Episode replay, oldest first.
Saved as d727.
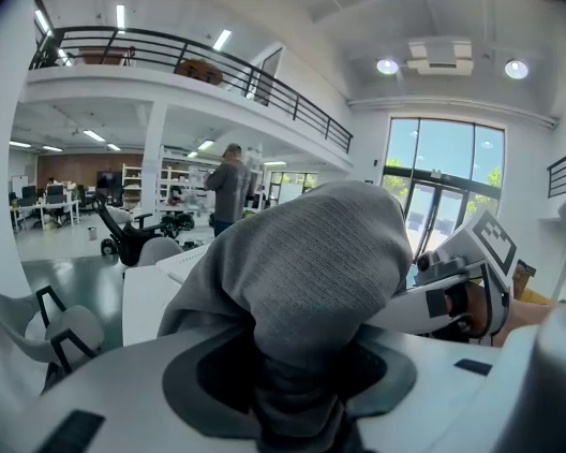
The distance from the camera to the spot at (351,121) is 5.09 m.
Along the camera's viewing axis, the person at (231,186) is 1.67 m out.
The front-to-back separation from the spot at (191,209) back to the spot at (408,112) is 1.01 m.
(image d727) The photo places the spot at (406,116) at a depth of 3.93 m.
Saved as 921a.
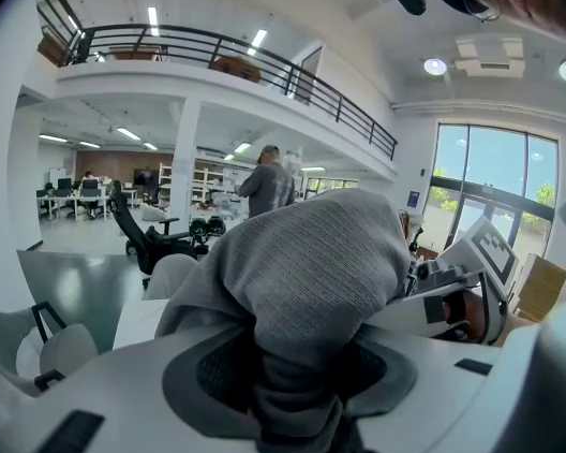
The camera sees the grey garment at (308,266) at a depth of 0.07 m.
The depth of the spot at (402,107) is 3.81 m.
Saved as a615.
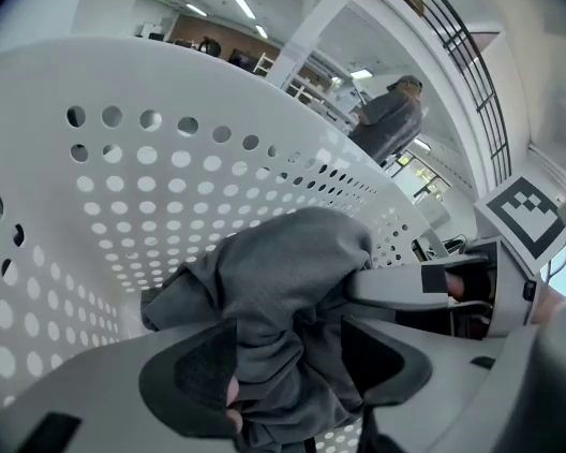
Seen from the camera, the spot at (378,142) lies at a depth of 0.95 m.
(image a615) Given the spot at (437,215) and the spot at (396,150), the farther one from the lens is the spot at (437,215).
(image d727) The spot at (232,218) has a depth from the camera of 1.77 m.
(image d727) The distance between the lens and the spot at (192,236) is 3.12 m.
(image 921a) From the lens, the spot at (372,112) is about 3.68 m away.
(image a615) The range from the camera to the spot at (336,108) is 1.91 m.
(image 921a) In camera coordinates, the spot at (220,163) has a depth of 2.54 m.
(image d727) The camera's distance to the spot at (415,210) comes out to 4.05 m.
